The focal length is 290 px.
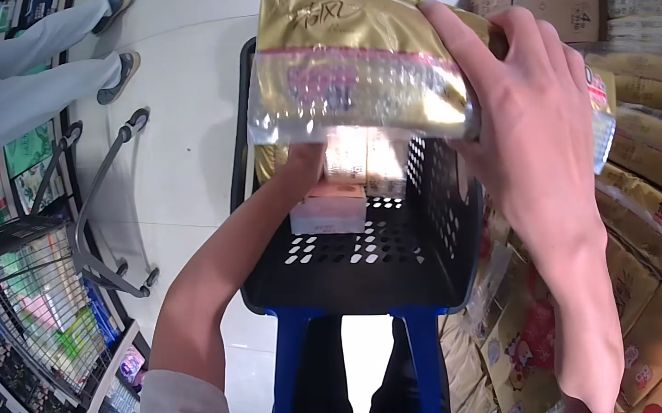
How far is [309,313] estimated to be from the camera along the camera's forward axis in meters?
0.455

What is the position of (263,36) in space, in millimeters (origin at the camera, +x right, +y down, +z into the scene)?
(-38, -92, 132)

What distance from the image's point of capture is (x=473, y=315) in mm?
617

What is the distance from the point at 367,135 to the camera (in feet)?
1.974

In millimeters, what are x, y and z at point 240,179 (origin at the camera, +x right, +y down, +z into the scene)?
(-143, -44, 438)

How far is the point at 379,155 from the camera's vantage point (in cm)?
61.8

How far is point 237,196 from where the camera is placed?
429mm

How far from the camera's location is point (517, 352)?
0.412 m

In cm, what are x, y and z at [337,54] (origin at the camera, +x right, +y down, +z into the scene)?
(0.2, -8.1, 13.7)

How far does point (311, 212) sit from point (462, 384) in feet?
2.051

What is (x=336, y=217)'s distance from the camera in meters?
0.584

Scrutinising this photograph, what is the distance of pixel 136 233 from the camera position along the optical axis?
1.140 m

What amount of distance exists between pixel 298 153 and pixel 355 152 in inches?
9.05

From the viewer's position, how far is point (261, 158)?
0.480 meters
